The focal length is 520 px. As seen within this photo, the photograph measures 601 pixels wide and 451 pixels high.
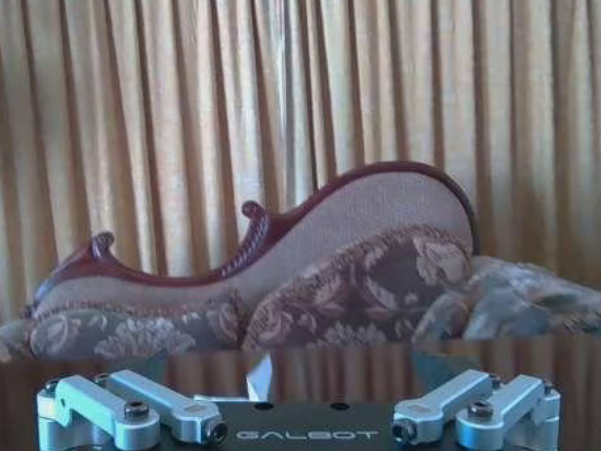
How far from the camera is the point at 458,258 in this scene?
1.633 meters

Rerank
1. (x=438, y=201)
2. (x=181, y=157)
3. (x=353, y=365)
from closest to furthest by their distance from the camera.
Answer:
(x=353, y=365) < (x=438, y=201) < (x=181, y=157)

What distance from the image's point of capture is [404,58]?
7.884ft

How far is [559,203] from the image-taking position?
8.030 ft

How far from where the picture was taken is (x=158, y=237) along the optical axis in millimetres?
2396

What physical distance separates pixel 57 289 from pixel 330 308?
1.006 m

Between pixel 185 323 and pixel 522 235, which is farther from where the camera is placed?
pixel 522 235

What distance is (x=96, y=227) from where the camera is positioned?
2390mm

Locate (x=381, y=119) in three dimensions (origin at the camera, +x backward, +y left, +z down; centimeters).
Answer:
(-241.5, -36.9, -48.7)

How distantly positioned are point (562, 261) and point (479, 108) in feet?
2.653

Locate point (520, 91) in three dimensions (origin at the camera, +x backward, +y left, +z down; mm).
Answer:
(-2435, -1003, -616)

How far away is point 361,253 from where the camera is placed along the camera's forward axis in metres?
1.626

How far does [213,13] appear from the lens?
2.320 metres

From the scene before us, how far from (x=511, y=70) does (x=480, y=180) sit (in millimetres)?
513

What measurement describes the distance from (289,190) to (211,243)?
441mm

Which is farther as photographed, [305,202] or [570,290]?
[305,202]

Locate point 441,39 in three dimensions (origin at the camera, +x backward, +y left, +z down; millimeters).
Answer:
(-2399, -637, -844)

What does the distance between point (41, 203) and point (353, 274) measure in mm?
1618

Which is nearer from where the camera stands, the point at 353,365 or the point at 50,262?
the point at 353,365

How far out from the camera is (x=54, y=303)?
1782mm

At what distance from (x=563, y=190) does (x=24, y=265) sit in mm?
2583

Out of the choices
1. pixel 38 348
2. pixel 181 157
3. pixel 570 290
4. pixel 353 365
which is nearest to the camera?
pixel 353 365

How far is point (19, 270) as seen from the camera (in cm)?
240.9
